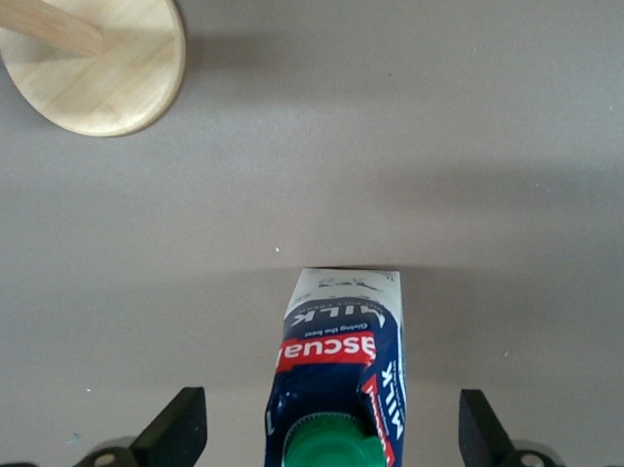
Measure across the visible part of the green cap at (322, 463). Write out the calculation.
Actual size ≈ 3.5 cm
Edges: (283, 463), (385, 463)
Apparent size = 385 − 283 = 102 px
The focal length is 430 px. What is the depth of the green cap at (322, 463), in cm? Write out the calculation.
Distance from the camera = focal length × actual size / apparent size = 430 × 3.5 / 102 = 14.8 cm
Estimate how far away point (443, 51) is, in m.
0.295
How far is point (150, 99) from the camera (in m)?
0.295
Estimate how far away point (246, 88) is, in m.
0.302
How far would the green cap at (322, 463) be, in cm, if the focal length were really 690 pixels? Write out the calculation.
Distance from the camera = focal length × actual size / apparent size = 690 × 3.5 / 102 = 23.7 cm
